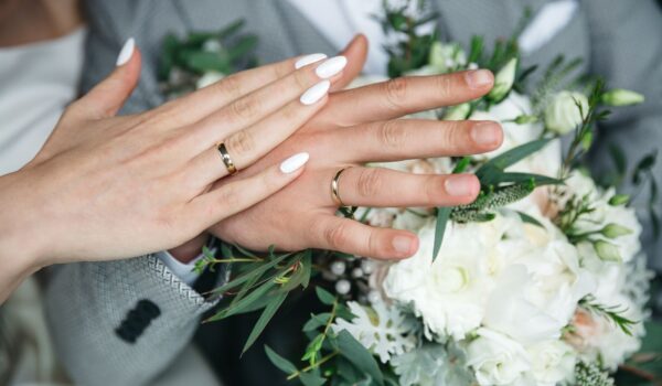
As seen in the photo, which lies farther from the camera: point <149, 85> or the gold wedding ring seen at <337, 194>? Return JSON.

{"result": "point <149, 85>"}

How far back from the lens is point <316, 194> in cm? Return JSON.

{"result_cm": 39.7}

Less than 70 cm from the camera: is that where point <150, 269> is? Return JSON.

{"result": true}

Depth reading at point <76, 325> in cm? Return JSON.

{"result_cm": 47.1}

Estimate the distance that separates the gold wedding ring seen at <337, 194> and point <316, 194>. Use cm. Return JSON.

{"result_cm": 1.0}

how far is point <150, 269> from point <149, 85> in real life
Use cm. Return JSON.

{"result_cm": 15.6}

